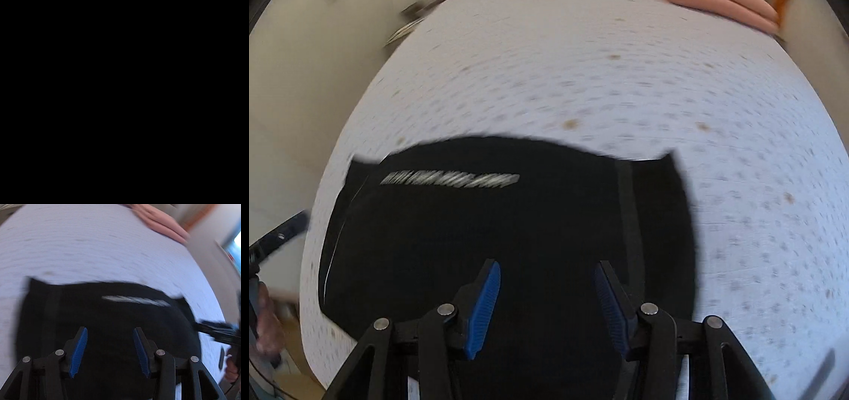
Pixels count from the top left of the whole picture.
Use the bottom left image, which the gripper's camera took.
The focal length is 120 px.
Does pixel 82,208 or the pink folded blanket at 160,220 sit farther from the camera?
pink folded blanket at 160,220

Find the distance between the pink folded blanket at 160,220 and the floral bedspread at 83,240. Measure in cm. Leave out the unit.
87.0

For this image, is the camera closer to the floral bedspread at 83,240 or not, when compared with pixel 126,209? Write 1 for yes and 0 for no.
1

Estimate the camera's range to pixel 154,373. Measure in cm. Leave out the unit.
6.5

